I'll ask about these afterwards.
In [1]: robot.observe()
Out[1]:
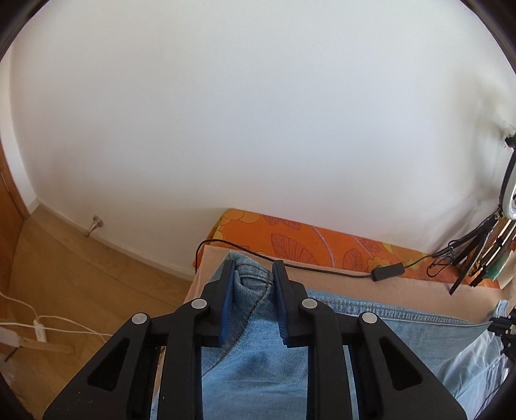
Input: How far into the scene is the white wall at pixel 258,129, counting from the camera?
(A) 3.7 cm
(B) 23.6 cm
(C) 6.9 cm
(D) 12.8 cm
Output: B
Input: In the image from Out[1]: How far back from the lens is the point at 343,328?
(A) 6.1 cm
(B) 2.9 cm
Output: A
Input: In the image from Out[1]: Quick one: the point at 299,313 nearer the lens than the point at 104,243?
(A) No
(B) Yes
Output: B
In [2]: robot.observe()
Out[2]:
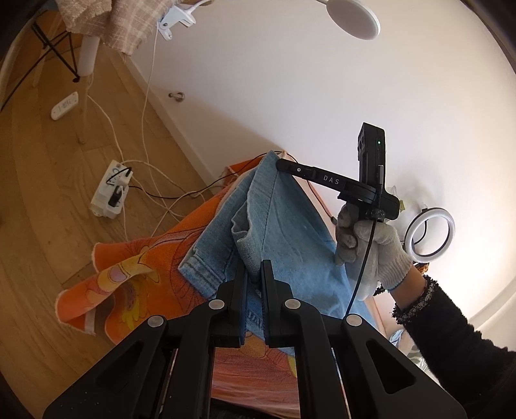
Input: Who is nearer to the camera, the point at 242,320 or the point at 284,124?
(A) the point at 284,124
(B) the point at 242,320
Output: B
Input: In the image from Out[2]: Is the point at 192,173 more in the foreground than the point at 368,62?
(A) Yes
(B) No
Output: B
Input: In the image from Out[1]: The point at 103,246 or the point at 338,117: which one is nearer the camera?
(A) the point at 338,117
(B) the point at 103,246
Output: A
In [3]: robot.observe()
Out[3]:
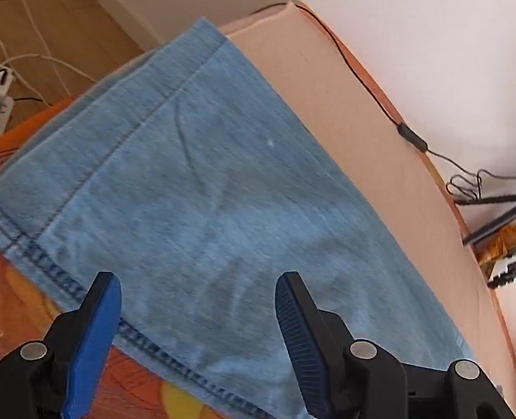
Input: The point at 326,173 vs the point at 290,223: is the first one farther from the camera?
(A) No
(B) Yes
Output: B
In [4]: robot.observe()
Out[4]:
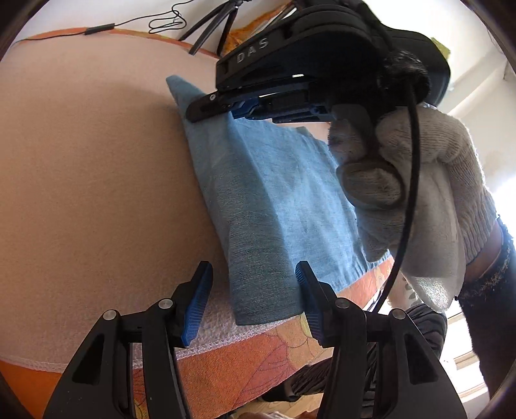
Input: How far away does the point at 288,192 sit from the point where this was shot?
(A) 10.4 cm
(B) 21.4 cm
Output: B
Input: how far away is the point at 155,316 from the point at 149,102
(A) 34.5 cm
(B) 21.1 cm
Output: B
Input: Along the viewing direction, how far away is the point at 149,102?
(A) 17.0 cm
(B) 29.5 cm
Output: A
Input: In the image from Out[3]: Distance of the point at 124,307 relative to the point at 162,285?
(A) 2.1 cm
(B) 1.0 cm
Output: A
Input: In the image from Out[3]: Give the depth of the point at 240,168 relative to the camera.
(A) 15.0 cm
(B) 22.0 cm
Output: B
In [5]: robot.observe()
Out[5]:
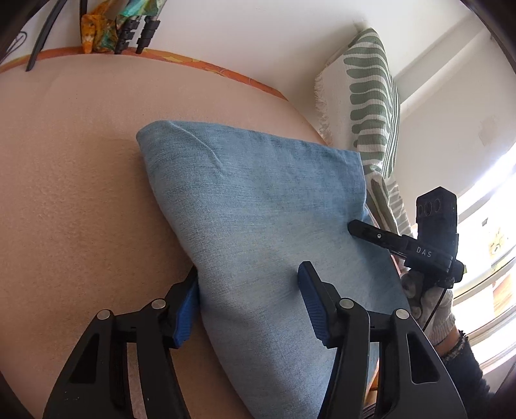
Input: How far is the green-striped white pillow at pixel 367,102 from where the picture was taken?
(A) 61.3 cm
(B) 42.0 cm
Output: B
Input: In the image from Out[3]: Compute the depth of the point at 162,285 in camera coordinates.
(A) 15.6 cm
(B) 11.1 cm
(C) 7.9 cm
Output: A
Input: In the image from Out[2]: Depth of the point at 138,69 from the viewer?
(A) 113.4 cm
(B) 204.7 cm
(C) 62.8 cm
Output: C
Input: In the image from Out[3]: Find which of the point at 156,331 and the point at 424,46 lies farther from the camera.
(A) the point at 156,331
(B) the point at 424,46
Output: B
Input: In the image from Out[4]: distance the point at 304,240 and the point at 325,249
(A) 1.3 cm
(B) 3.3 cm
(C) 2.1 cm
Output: B
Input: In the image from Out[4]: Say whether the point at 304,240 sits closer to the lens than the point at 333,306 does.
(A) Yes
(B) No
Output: B
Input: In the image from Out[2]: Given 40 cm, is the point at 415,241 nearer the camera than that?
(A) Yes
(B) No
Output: B
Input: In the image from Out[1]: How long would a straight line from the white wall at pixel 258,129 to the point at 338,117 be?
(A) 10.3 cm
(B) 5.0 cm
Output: A
